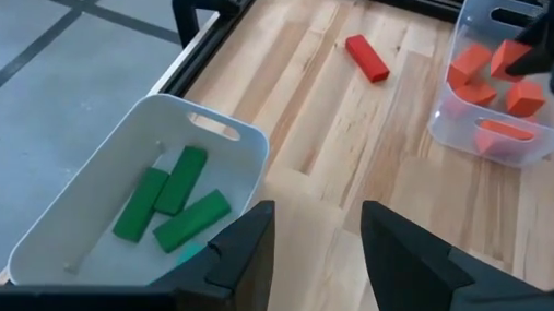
Prompt: remaining TCP advance to the red block at (373, 67) in centimetres?
Response: 37.8

Prompt: How far ahead of the fingertips is the green block at (208, 210), measured along the gripper's pointing direction in centimetres?
Response: 21.3

Prompt: In the left-right direction, how far is the red block at (373, 67) from the fingers in centimetres?
Response: right by 9.4

Prompt: The orange-coral cube block at (511, 50) sits on which side of the fingers, left or right?
Response: right

Prompt: Is the white bin at (69, 251) left or right of the gripper, and by how much in centimetres?
Response: left by 20.9

